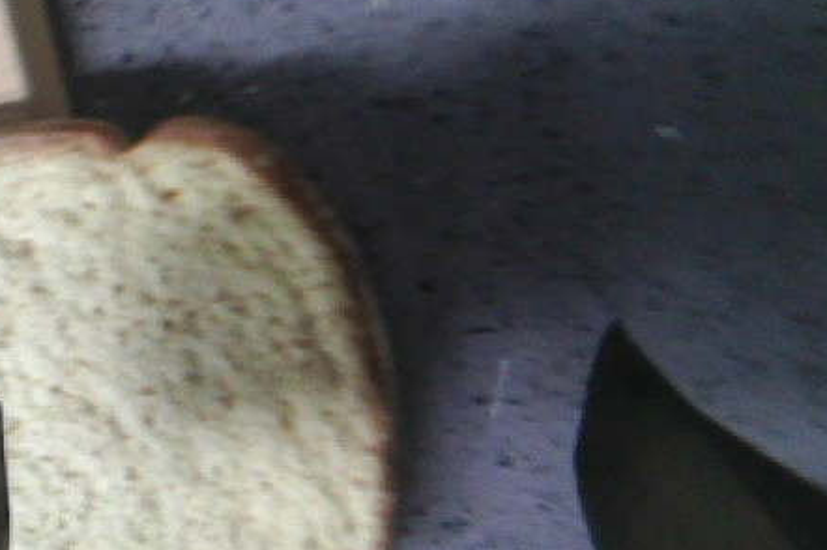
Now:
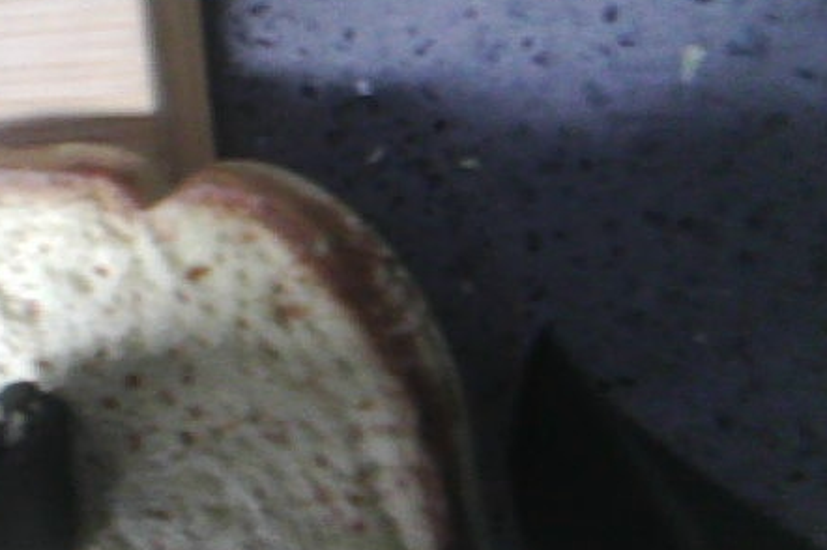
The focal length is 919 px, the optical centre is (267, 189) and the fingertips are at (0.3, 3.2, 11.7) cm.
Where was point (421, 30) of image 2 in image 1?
[202, 0]
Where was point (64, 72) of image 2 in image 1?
out of view
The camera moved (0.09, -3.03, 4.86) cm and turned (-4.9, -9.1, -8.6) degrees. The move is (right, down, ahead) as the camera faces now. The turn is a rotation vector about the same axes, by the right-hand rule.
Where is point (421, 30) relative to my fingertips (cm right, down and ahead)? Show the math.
Same point in image 1: (202, 0)
Lens distortion: small
Corrected for the turn = (202, 0) rotated by (4.9, 9.1, 8.6) degrees = (384, -81)
Disparity in y = -81 - 30 = -111 px
Pixels from centre = -81 - 189 = -270 px
Depth = (focal length * move down - pixels from centre * move ahead) / disparity = (919 * (-3.03) - (-270) * 4.86) / (-111) = (-2784.57 - (-1312.2)) / (-111) = -1472.37 / (-111) = 13.3 cm
Right of the camera = (x - centre x) * depth / focal length = (421 - 267) * 13.3 / 919 = 2.2 cm
Down from the camera = (y - centre y) * depth / focal length = (30 - 189) * 13.3 / 919 = -2.3 cm
Offset = (right, down, depth) - fingertips = (2.2, -2.3, 13.3) - (0.3, 3.2, 11.7) = (1.9, -5.5, 1.6) cm
Between the fingers? no
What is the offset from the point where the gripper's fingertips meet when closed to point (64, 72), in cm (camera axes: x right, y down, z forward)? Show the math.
Same point in image 1: out of view, so can't triangulate
Depth: about 13.9 cm
Right of the camera = (x - centre x) * depth / focal length = (64 - 267) * 13.9 / 919 = -3.1 cm
Down from the camera = (y - centre y) * depth / focal length = (72 - 189) * 13.9 / 919 = -1.8 cm
Offset = (right, down, depth) - fingertips = (-3.1, -1.8, 13.9) - (0.3, 3.2, 11.7) = (-3.4, -5.0, 2.2) cm
Between the fingers? no
